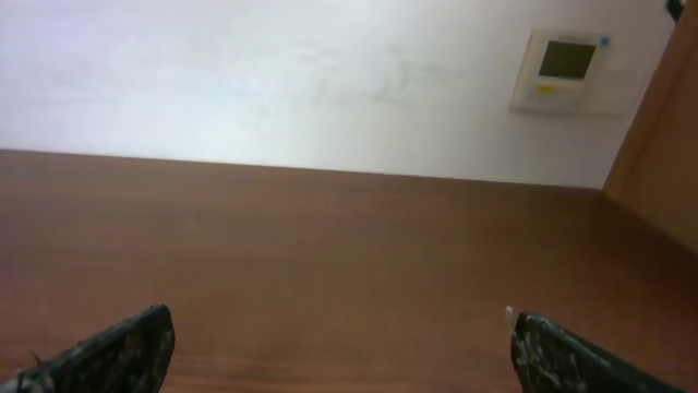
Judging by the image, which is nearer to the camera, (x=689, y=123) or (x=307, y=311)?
(x=307, y=311)

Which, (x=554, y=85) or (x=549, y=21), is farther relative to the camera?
(x=554, y=85)

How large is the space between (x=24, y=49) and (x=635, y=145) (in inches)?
39.04

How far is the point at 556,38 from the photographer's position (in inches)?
21.85

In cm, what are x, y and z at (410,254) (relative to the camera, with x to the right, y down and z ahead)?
(7.8, 7.2, 42.7)

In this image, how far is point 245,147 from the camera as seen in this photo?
2.007 feet

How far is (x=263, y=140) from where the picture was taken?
0.608 meters

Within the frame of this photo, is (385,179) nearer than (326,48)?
No

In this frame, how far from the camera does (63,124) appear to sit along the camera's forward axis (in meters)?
0.574

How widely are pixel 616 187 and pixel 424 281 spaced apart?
49.4cm

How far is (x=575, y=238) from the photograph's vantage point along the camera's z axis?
502mm

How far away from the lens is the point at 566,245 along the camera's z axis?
19.07 inches

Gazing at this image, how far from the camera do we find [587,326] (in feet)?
1.143

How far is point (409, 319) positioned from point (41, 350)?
0.301 meters

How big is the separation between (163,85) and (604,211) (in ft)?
2.483

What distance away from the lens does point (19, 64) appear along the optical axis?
0.531m

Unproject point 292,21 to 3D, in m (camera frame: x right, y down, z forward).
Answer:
(-0.079, -0.261, 0.528)
